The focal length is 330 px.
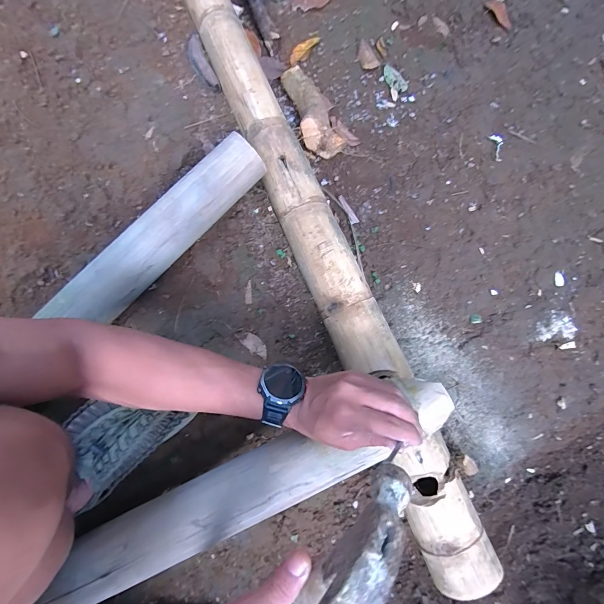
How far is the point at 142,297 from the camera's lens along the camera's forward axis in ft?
1.650

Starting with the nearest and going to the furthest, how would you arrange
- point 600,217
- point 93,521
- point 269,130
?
point 93,521 < point 269,130 < point 600,217

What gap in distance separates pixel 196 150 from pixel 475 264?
0.537m

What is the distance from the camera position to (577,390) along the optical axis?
59.7 cm

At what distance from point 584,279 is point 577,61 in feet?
1.575

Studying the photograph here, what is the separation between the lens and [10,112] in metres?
0.558

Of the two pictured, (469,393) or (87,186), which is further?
(469,393)

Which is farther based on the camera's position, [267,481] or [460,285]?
[460,285]

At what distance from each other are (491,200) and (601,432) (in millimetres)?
515

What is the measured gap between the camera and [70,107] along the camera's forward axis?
21.76 inches

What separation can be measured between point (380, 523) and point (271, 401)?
16.1 cm

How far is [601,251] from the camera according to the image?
0.641 metres

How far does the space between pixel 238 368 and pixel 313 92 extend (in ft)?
1.838

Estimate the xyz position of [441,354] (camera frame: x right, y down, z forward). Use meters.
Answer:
(0.250, 0.093, 0.599)

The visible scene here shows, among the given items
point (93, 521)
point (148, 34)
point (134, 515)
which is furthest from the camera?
point (148, 34)

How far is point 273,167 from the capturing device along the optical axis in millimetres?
510

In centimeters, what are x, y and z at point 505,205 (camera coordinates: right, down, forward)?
(39.8, -18.8, 65.5)

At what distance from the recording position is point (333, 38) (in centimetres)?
71.2

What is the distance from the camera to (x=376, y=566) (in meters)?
0.177

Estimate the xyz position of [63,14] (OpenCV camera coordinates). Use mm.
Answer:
(-403, -484, 565)

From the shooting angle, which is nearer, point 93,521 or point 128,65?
point 93,521

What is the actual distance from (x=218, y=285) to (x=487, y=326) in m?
0.483

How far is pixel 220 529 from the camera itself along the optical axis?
0.365 meters
